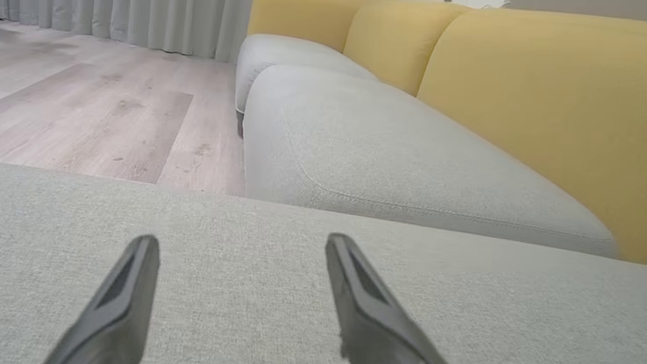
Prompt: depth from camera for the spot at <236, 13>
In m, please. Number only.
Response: 3.466

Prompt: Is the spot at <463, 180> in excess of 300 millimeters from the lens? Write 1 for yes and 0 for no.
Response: 1

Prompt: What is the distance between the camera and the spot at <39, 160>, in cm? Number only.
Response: 115.1

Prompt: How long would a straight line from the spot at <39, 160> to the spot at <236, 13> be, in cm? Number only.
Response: 264.6

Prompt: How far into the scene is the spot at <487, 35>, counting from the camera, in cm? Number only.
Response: 139.4

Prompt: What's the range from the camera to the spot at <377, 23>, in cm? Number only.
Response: 231.4

